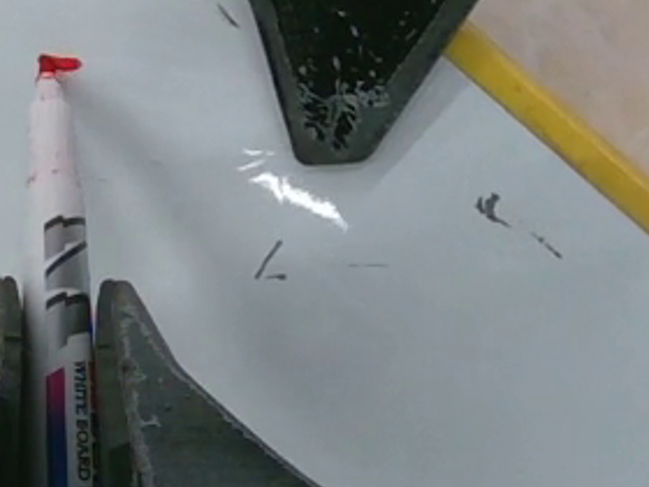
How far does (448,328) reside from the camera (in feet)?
0.575

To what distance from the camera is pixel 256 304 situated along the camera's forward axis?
0.185 m

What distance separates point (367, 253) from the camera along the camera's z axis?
17.5cm

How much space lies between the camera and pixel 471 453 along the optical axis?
0.595ft

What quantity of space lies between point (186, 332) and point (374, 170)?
50 millimetres

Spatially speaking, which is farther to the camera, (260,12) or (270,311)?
(270,311)

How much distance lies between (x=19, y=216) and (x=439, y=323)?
0.083 metres

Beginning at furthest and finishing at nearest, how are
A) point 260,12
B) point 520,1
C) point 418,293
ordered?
point 520,1 → point 418,293 → point 260,12

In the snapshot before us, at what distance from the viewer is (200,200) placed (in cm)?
18.1

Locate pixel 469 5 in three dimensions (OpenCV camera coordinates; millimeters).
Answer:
(20, -33, 146)

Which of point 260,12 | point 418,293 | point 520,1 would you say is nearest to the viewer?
point 260,12

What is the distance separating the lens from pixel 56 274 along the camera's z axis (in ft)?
0.450

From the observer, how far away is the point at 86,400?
0.115 m

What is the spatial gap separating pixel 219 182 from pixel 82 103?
30 mm

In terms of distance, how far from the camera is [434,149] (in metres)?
0.166

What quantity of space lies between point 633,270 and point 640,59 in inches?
9.60

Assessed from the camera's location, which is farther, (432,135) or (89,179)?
(89,179)

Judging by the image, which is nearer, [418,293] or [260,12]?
[260,12]

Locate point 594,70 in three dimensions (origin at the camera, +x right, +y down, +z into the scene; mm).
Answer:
(93, -62, 381)

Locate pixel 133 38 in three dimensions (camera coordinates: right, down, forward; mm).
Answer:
(-34, -36, 173)

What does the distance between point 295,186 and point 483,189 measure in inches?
1.20

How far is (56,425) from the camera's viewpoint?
0.117 metres
